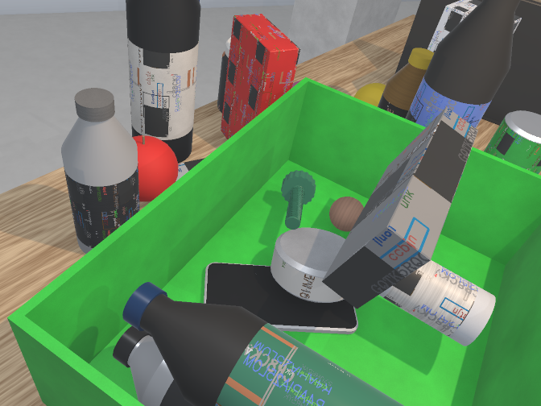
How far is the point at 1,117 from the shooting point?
6.136ft

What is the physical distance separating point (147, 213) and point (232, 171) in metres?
0.131

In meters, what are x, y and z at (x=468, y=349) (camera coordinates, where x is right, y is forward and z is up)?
(0.189, 0.445, -0.139)

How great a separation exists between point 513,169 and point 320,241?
8.19 inches

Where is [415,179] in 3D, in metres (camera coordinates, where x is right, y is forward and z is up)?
(0.105, 0.337, 0.017)

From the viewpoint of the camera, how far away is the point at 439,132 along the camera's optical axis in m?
0.384

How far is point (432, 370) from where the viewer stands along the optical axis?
42.2cm

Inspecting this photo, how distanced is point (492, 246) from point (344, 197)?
0.178 m

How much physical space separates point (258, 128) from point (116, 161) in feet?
0.487

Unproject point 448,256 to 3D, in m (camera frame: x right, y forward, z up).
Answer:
(0.203, 0.531, -0.061)

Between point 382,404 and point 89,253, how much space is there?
0.206 m

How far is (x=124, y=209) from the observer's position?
1.364ft

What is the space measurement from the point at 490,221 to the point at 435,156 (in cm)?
19.9

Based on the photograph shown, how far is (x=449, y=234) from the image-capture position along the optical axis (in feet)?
1.806

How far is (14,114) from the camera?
189.7 centimetres

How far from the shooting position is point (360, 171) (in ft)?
1.851

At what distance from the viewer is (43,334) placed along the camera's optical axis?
10.21 inches

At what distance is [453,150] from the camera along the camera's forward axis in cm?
37.8
